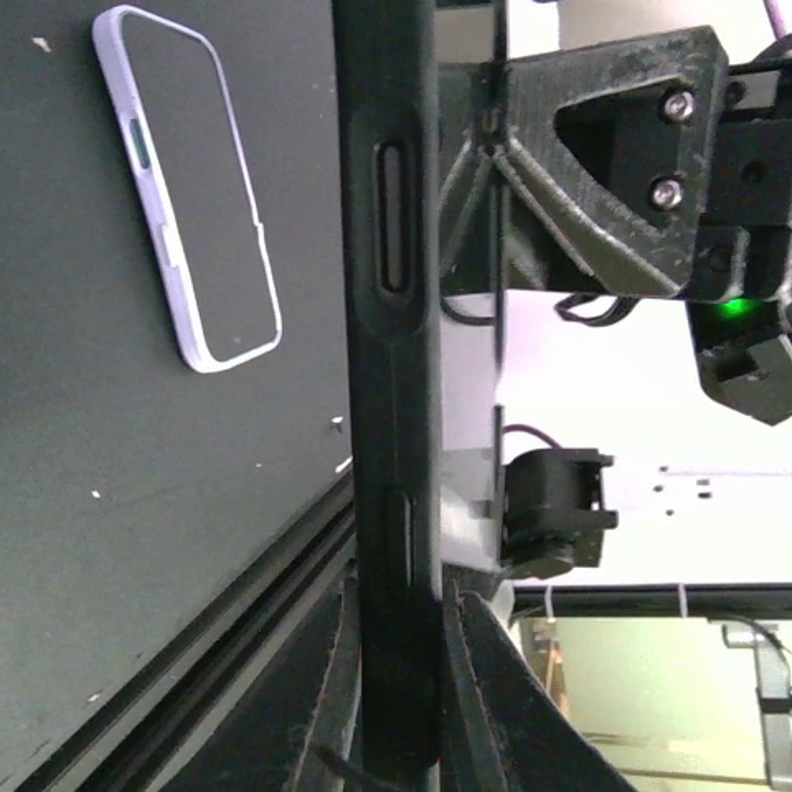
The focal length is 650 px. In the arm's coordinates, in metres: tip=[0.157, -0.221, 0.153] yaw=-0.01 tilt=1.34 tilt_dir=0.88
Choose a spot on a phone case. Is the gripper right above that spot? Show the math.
Phone case: pixel (142, 155)
Going straight down, the gripper lands: left of the picture
Error right in the picture ≈ 0.052 m
Error up in the picture ≈ 0.185 m
Picture right, in the arm's axes = (cos(yaw), sin(yaw)) = (cos(-0.01), sin(-0.01)) = (1.000, -0.010)
Picture up, in the arm's axes = (-sin(yaw), cos(yaw)) = (0.010, 1.000)
Move = error right × picture right + error up × picture up = 0.052 × (1.000, -0.010) + 0.185 × (0.010, 1.000) = (0.054, 0.184) m
Target = tip + move = (0.157, -0.221) + (0.054, 0.184) = (0.211, -0.037) m
Length of the move = √(0.054² + 0.184²) = 0.192 m
Lined up (within 0.02 m)? 0.192 ≥ 0.02, so no
